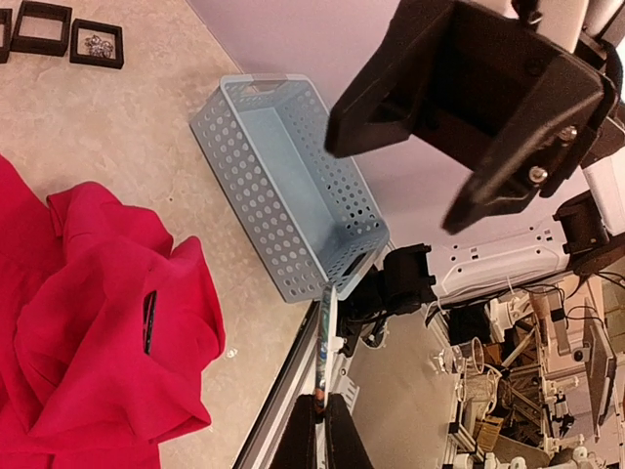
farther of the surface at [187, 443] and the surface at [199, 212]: the surface at [199, 212]
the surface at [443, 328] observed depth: 82 cm
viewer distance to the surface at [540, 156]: 11 cm
